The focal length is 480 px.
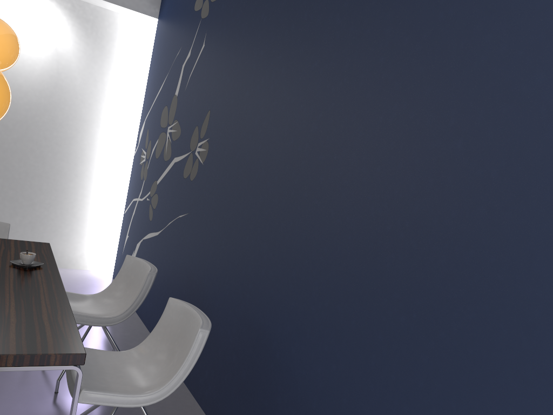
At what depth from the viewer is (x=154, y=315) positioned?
4268 mm

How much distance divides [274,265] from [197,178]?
1.48 metres

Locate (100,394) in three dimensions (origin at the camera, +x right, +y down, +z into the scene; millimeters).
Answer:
(-766, 813, 2080)

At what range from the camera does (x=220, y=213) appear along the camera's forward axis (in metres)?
3.33

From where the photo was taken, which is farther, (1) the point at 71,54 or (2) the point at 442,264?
(1) the point at 71,54

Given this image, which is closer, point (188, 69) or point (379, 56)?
point (379, 56)

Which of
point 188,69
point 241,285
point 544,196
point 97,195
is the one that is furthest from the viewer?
point 97,195

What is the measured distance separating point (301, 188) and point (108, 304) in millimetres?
1778

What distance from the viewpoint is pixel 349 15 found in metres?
2.31

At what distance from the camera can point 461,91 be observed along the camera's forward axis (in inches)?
65.4

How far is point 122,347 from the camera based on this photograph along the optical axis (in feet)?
12.7

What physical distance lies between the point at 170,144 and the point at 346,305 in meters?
3.03

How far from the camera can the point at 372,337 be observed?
1.87 metres

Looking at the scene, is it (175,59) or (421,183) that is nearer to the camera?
(421,183)

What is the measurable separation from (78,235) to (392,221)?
5.03m

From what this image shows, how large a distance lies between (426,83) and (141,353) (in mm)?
1969

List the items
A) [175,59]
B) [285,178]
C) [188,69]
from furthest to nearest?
[175,59] → [188,69] → [285,178]

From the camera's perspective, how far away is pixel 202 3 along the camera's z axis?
435 centimetres

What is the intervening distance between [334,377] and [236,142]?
177cm

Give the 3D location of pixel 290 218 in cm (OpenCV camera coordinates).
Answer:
(7, 6, 252)

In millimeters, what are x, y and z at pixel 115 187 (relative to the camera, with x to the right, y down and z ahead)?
(-2045, -258, 6095)

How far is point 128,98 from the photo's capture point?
6017mm

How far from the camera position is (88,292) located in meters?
5.17
